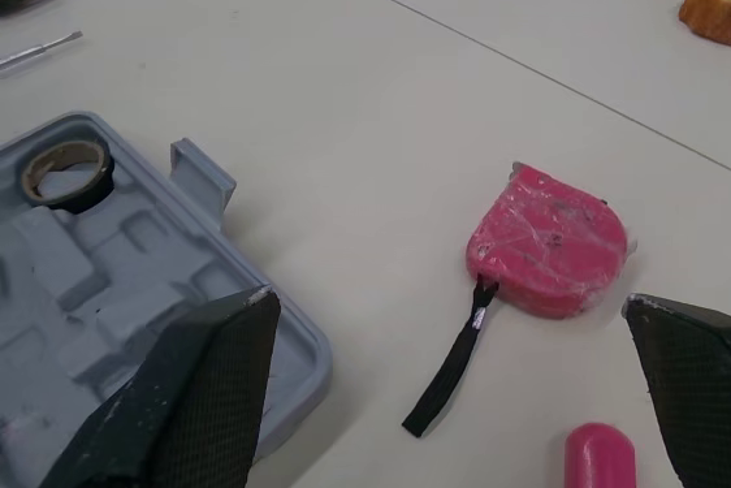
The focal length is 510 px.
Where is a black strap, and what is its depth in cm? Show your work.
Position in the image: (435, 397)
Endpoints: (413, 435), (491, 285)
Apparent span = sqrt((491 - 413)**2 + (435 - 285)**2) = 169 px
Physical span ~ 6.5 cm
Depth = focal length * physical span / apparent span = 510 * 6.5 / 169 = 19.6 cm
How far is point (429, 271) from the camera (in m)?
0.213
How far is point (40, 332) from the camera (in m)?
0.197
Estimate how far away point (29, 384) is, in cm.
18.4
